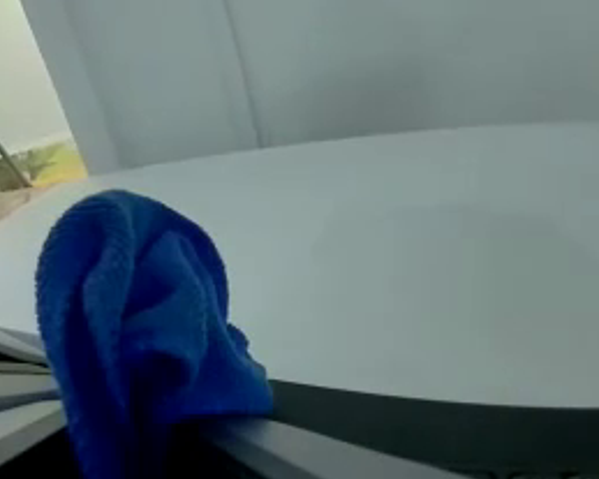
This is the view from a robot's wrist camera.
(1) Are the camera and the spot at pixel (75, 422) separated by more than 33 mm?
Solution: Yes.
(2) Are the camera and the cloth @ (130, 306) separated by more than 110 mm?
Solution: No.
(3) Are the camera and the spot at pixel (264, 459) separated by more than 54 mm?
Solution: Yes.
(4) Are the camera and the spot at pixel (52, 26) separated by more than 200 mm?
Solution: Yes.
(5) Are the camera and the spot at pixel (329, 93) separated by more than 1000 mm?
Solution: No.
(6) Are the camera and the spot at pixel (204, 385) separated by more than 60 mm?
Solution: Yes.
